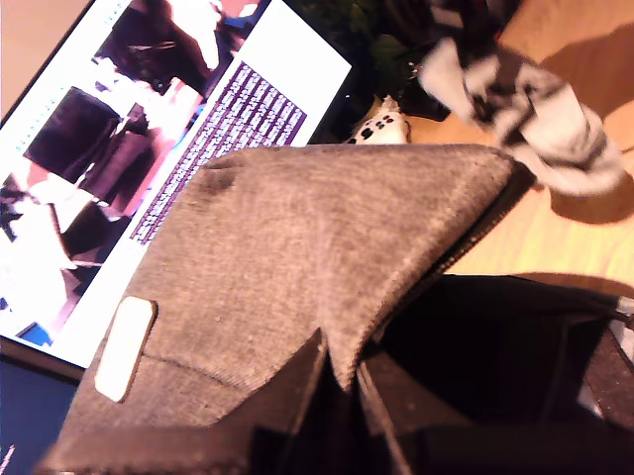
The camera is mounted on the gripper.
The socks @ [524, 99] has a depth from the camera of 318mm.
The distance from the camera to point [44, 373] is 512mm.
The camera sees point [225, 114] at a depth of 583mm.
From where the picture was taken, point [6, 355] is about 494mm away.
Measured from the camera, point [106, 189] is 528mm away.
Seen from the camera, point [115, 135] lies at a depth of 526mm.
The Euclidean distance from the socks @ [524, 99] to point [6, 355] measures 569mm.
